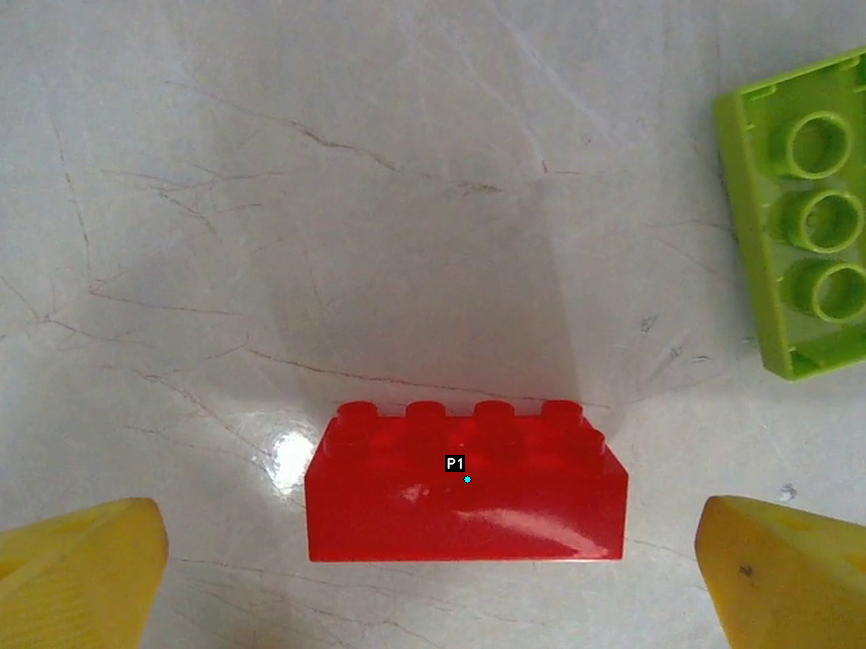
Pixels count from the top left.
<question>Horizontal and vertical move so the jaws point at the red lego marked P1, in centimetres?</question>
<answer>right 0.7 cm, then up 0.1 cm</answer>
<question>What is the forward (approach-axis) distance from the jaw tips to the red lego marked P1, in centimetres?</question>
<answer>1.1 cm</answer>
